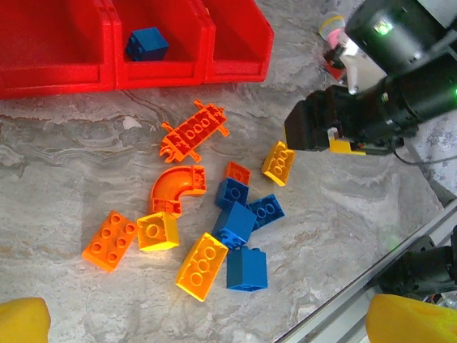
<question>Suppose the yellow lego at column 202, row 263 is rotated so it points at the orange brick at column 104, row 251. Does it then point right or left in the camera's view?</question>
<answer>left</answer>
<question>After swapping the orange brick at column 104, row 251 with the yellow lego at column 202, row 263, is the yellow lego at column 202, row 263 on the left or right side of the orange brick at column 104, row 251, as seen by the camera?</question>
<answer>left</answer>
